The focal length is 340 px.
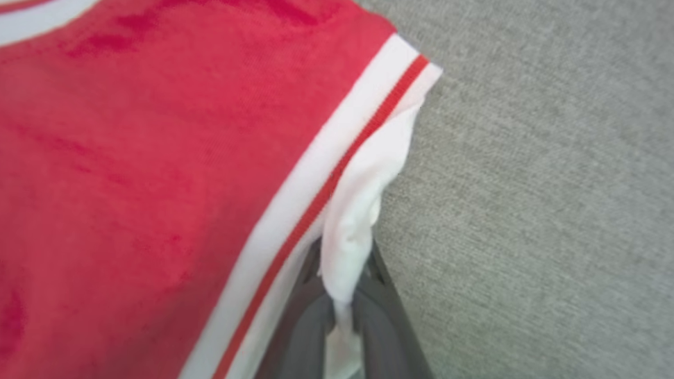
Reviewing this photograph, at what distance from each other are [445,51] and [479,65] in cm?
1.0

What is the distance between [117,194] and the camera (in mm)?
89

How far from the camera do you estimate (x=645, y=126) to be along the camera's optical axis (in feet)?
0.323

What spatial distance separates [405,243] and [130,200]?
76mm

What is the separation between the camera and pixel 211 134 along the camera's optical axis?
0.300 feet

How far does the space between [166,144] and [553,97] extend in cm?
10.9

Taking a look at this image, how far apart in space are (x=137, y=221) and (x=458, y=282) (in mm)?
91

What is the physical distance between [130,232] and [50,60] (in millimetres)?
52

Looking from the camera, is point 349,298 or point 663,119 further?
point 663,119

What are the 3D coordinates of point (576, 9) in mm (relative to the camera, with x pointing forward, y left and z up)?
(99, -70, 52)

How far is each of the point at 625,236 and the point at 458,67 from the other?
0.069 m

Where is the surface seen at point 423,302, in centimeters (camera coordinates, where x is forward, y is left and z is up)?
(9.7, -2.5, -3.3)

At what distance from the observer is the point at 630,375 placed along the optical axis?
0.098 metres

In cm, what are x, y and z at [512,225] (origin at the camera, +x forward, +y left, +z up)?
(9.7, -5.0, -1.0)

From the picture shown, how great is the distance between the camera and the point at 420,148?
9.7cm

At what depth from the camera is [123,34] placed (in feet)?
0.297

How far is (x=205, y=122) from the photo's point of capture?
92 millimetres

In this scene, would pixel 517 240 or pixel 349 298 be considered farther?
pixel 517 240

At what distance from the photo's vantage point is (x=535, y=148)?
0.097 meters

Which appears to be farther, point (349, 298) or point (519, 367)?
point (519, 367)

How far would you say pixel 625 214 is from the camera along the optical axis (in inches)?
3.86
